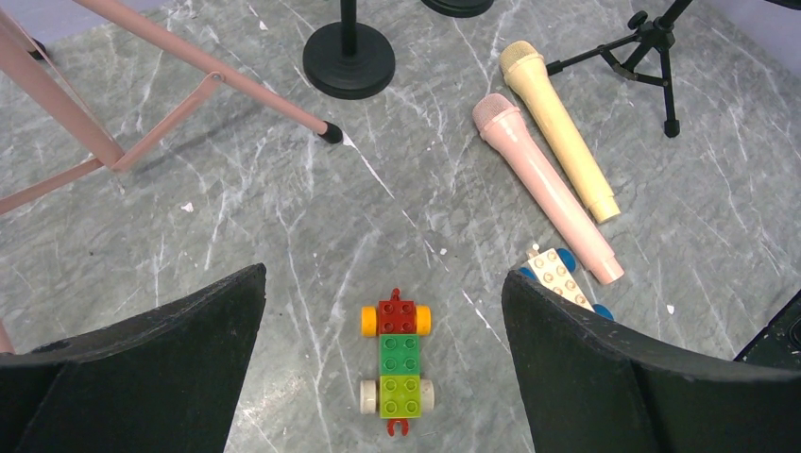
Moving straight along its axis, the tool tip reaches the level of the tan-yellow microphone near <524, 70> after 35.9 cm.
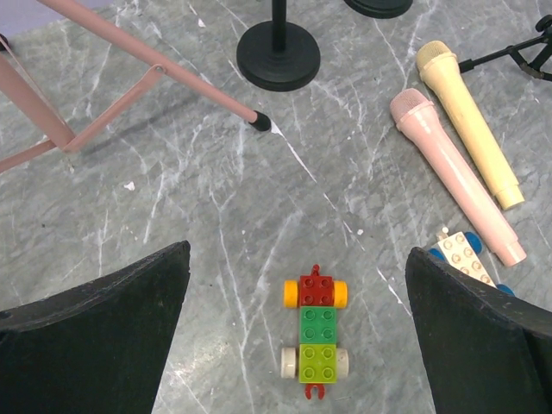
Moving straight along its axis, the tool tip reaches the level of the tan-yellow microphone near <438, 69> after 35.2 cm.
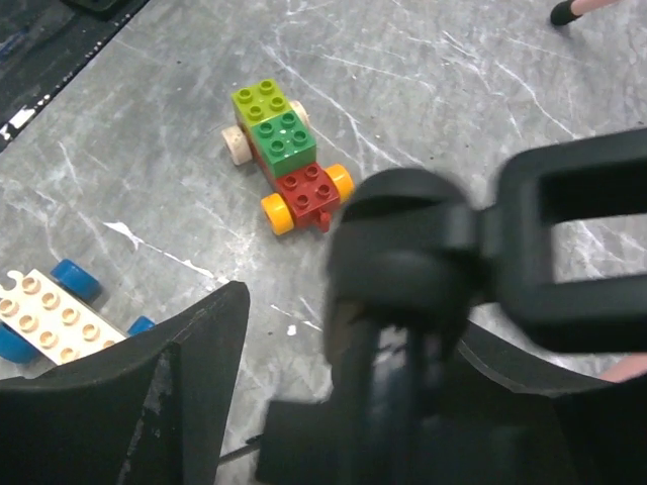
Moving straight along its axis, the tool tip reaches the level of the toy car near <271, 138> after 15.0 cm.
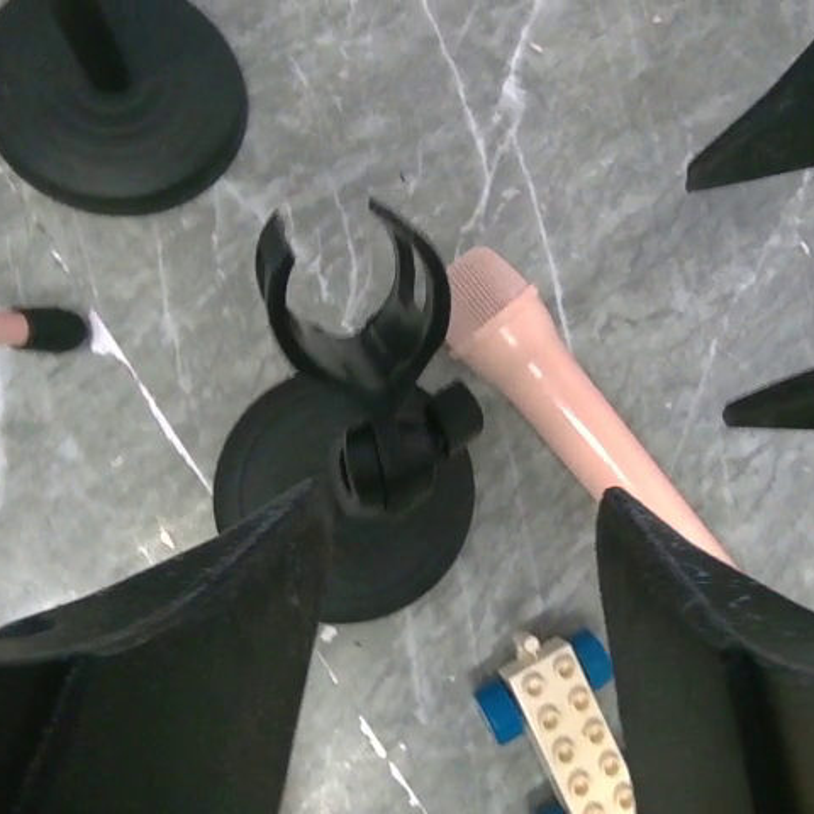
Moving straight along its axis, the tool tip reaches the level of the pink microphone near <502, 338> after 14.6 cm.
